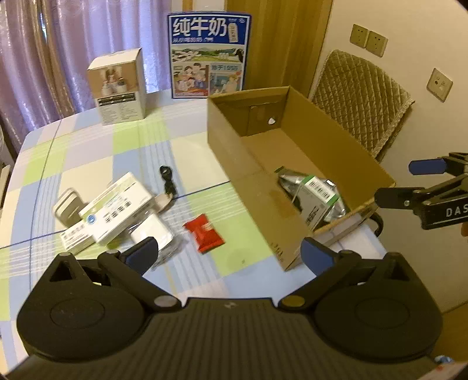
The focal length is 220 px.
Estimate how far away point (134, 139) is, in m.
0.502
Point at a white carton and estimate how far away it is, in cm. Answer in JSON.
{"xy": [119, 87], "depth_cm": 46.5}
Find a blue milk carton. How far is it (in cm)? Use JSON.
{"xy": [208, 55], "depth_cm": 53.7}
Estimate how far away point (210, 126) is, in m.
0.455
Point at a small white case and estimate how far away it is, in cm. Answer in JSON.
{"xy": [69, 206], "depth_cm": 31.5}
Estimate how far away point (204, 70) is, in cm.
57.4
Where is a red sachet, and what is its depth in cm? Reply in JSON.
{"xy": [205, 232], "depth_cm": 35.5}
